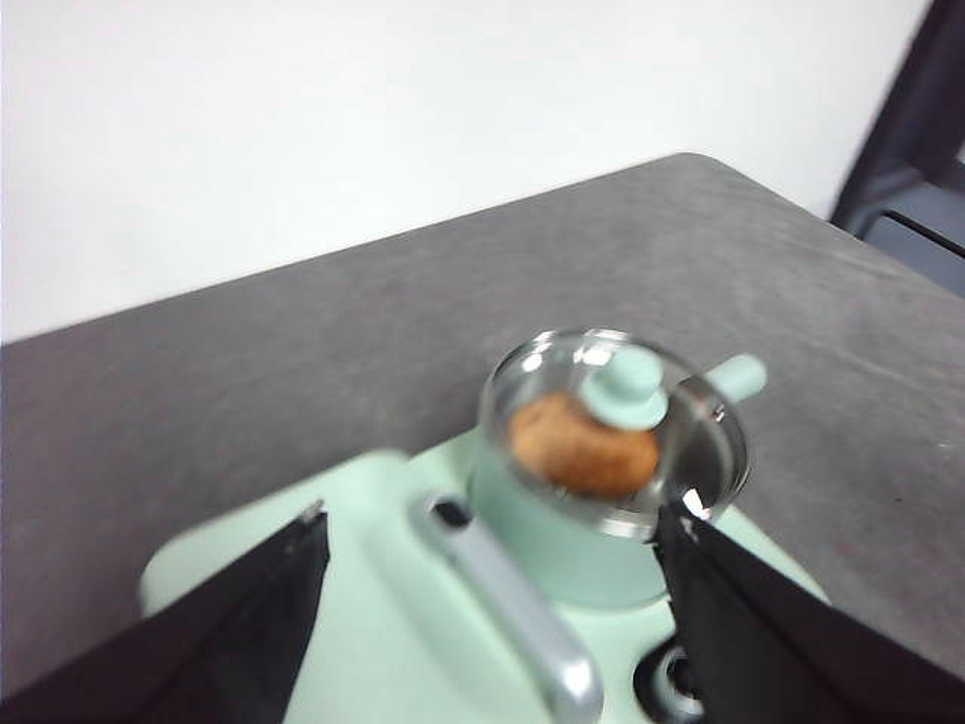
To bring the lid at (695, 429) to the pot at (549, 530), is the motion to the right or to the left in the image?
Left.

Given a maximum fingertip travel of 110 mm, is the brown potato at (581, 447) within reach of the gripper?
No.

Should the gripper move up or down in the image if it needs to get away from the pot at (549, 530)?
Up.

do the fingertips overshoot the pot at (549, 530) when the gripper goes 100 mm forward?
No.

